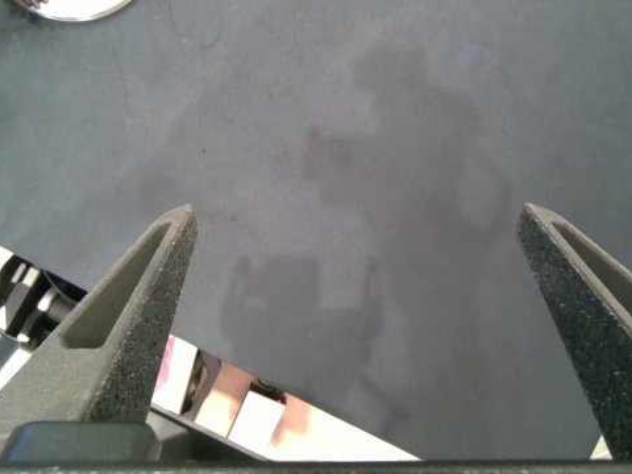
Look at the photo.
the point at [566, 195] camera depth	14.3 inches
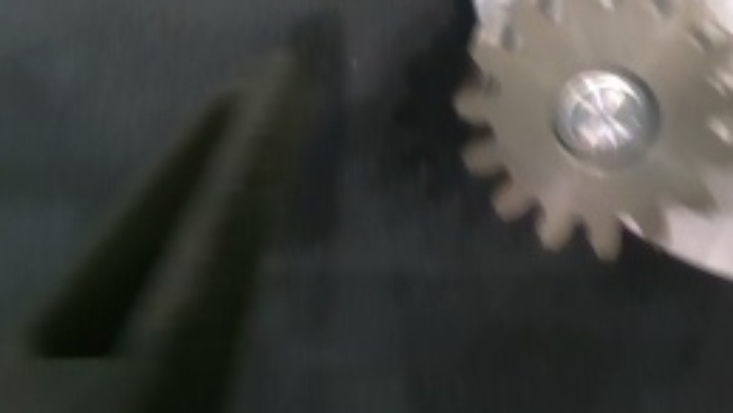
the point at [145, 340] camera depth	3.4 inches
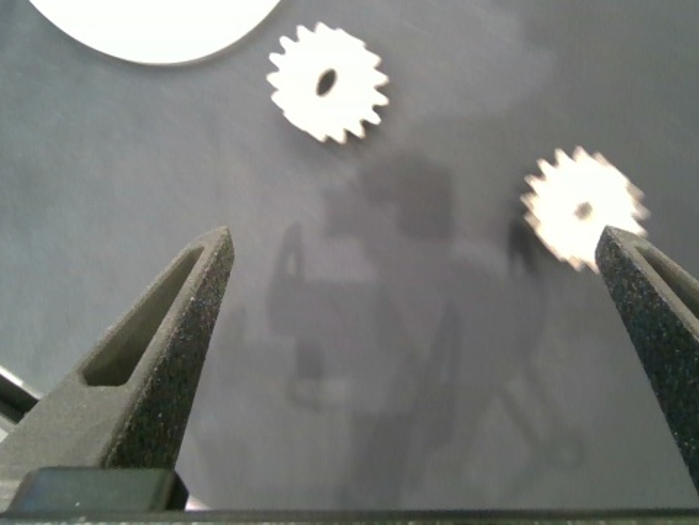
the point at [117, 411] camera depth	2.9 inches
